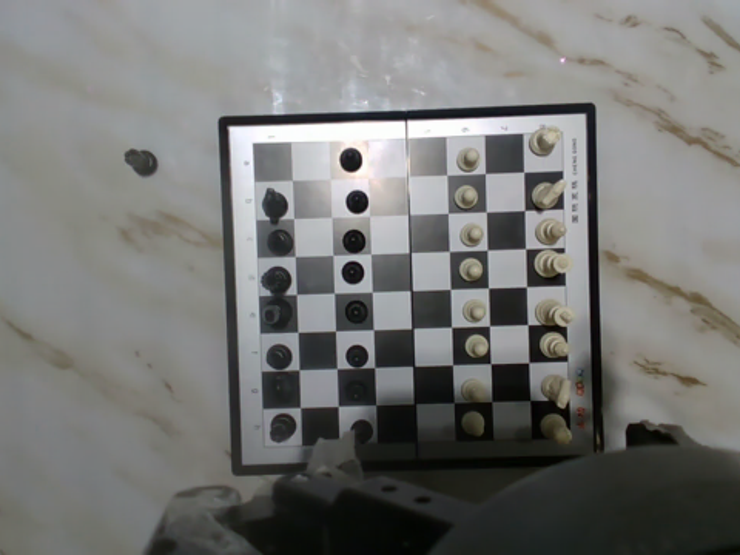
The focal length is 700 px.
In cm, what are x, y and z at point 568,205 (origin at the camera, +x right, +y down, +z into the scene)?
(11.6, -4.2, 41.0)

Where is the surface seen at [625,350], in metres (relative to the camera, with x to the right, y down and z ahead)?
(0.156, 0.045, 0.428)

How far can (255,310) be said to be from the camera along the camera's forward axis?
0.41 metres

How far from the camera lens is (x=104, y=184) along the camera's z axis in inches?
16.75

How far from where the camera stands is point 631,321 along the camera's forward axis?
1.402ft

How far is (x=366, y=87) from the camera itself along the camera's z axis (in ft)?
1.39

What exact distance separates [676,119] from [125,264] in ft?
1.13

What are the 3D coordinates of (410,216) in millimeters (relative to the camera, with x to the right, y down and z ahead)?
(24, -36, 410)

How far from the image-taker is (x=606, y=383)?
1.404ft

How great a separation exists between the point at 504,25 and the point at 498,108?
55 mm

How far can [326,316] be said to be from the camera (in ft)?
1.35

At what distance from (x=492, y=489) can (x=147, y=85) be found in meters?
0.32

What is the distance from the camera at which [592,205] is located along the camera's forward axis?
412 millimetres

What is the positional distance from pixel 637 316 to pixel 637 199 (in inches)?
2.80

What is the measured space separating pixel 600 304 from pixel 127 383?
0.29 meters

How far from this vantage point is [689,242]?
426 millimetres

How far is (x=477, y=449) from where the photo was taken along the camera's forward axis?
1.353 feet

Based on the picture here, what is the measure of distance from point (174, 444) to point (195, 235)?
129 mm
